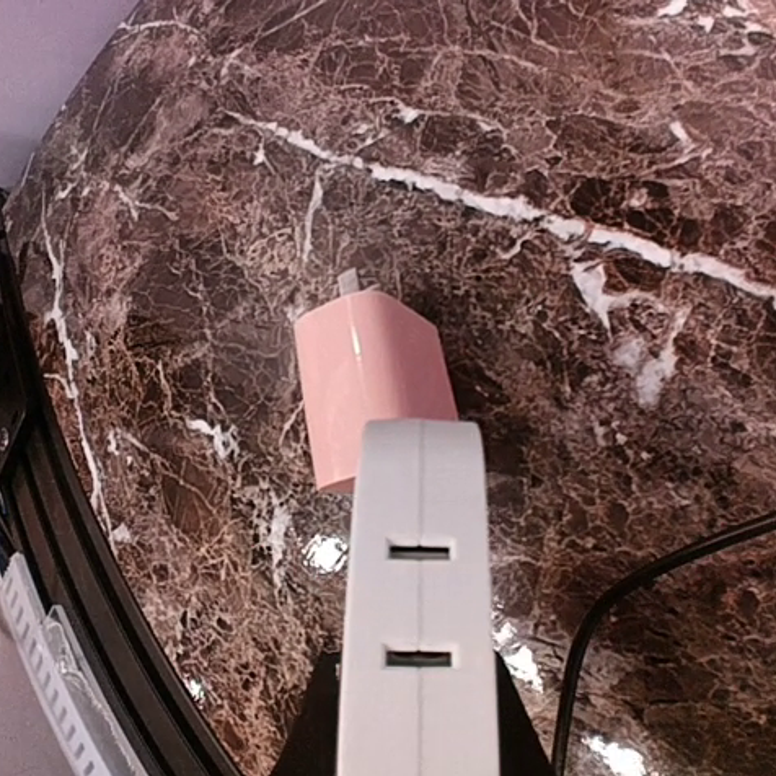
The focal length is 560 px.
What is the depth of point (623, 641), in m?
0.12
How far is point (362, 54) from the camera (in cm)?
20.0
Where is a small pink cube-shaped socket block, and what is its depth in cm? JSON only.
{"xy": [372, 365], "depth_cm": 11.9}
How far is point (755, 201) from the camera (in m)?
0.13
